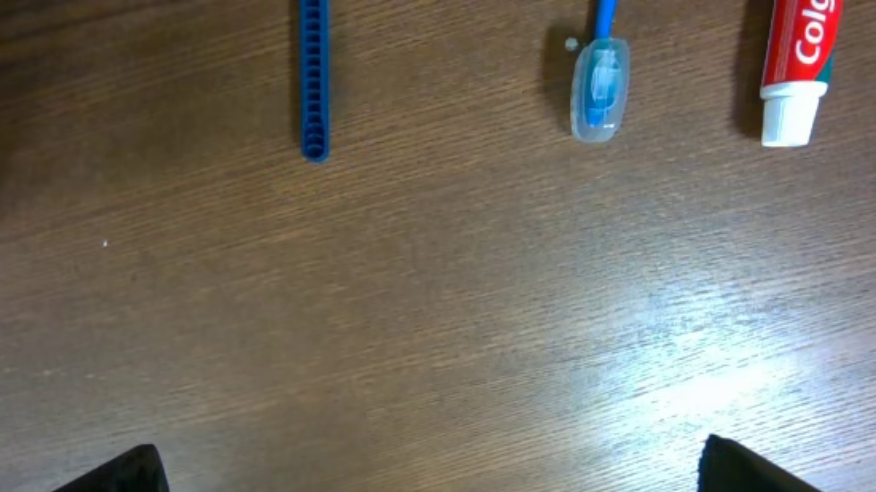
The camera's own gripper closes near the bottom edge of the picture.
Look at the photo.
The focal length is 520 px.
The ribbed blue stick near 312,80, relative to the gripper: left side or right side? left
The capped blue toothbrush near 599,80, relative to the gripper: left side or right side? right
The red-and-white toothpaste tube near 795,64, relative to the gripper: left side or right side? right
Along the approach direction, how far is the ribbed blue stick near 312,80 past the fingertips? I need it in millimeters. 154 mm
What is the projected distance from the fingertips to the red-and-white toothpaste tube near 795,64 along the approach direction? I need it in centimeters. 14.8 cm
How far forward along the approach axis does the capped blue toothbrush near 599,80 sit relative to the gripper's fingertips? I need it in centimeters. 14.3 cm
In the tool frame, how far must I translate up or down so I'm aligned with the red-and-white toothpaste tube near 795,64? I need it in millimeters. 67 mm up
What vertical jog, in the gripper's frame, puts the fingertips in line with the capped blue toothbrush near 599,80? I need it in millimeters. 61 mm up
